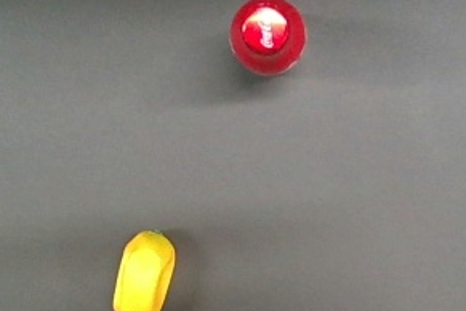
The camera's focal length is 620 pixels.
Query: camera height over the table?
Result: about 53.8 cm
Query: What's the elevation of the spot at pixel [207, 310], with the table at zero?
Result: about 0.0 cm
